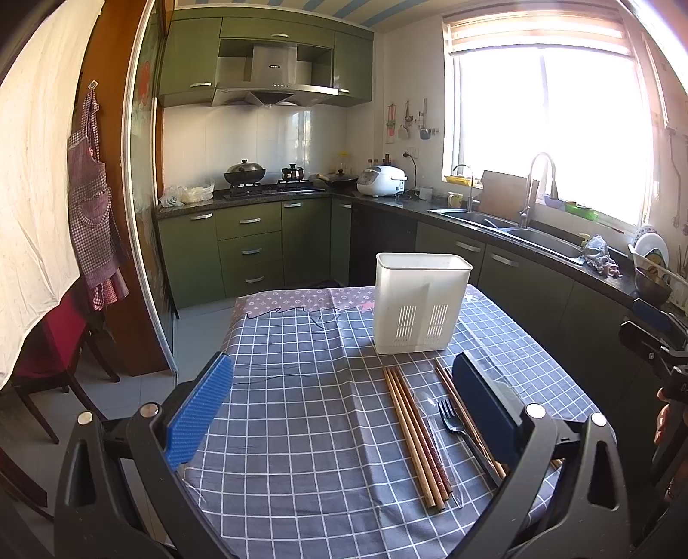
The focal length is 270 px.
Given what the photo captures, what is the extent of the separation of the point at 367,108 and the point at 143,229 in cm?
202.5

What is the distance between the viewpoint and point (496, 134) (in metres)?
1.275

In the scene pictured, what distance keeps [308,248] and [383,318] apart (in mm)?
1674

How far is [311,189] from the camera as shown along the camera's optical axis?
76.44 inches

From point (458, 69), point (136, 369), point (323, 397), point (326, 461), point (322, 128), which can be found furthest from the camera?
point (322, 128)

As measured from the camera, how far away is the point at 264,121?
1.886m

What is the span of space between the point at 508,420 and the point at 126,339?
1530mm

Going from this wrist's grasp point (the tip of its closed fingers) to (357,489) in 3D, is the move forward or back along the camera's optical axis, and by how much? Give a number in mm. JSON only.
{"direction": "forward", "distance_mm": 83}

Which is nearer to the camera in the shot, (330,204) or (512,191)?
(512,191)

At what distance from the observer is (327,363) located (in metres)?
0.400

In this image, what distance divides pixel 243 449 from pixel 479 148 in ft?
6.227

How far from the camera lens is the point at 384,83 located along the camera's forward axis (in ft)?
5.858

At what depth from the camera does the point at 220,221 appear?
1.574 metres

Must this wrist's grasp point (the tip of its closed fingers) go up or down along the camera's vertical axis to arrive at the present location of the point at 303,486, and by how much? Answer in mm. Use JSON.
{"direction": "down", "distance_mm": 180}

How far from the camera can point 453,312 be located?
39.1 cm

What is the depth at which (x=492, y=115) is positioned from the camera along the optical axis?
124.9 cm

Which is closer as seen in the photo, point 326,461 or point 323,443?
point 326,461

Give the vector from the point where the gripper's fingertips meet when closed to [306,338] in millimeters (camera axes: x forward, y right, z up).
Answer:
(328, -62, -66)

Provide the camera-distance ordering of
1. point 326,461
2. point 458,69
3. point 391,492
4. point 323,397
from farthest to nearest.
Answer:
1. point 458,69
2. point 323,397
3. point 326,461
4. point 391,492

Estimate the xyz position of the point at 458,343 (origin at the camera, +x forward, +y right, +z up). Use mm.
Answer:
(442, 214, -114)

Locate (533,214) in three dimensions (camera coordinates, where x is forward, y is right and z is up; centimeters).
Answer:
(113.6, 104.9, 36.8)

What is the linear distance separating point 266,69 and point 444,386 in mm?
2183

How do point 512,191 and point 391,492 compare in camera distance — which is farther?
point 512,191

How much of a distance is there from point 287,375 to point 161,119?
2179 millimetres

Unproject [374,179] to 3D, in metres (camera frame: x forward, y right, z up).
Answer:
(1.602, 0.213, 0.651)

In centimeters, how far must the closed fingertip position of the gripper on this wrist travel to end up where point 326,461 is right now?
20.3

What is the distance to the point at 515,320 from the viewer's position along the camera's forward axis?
864mm
